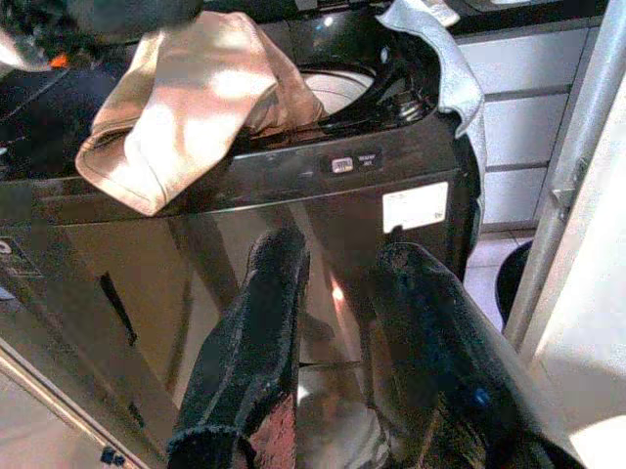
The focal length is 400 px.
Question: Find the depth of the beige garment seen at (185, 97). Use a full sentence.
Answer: The beige garment seen at (185, 97) sits 30.8 centimeters from the camera.

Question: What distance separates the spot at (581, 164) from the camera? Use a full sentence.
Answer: Measured from the camera, the spot at (581, 164) is 29.3 centimeters away.

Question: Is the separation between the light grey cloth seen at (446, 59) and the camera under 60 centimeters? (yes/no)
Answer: yes

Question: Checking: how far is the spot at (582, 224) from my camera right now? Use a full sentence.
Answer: The range from the camera to the spot at (582, 224) is 30.0 centimeters.

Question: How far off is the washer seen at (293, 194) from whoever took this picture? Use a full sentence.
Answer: The depth of the washer seen at (293, 194) is 37.0 centimeters.

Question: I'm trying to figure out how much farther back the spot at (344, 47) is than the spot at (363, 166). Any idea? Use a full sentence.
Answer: From the viewpoint, the spot at (344, 47) is farther than the spot at (363, 166) by approximately 27.5 centimeters.

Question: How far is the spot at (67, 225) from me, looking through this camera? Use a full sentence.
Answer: From where the picture was taken, the spot at (67, 225) is about 40.9 centimeters away.

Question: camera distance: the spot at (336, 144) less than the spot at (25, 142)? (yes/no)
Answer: yes

